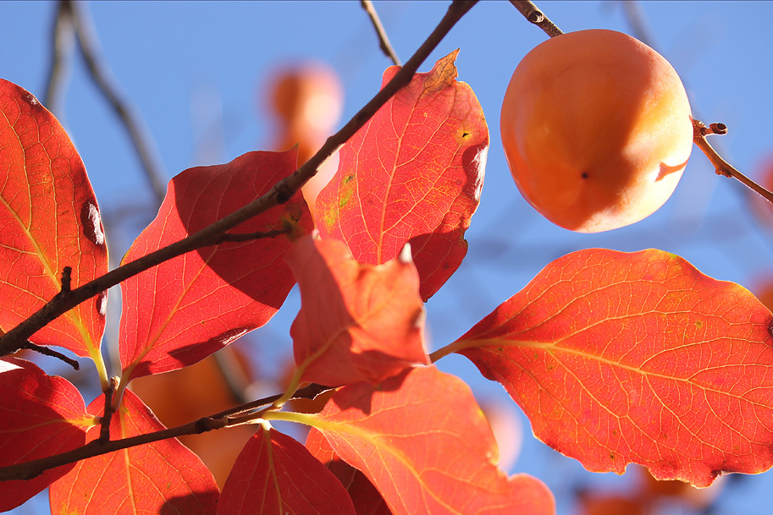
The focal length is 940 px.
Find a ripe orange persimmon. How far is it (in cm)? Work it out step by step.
Location: (594, 128)
Edge pixels: (582, 31), (609, 228)
Span in pixels = √((609 - 582)² + (228 - 31)²) = 199 px
Physical span ≈ 6.3 cm
Distance = focal length · physical span / span in pixels = 940 · 6.3 / 199 = 29.8 cm
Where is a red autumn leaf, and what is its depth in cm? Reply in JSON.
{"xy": [645, 368], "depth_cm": 28.6}
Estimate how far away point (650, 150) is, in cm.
29.7
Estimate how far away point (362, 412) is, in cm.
25.9
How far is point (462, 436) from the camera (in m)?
0.241
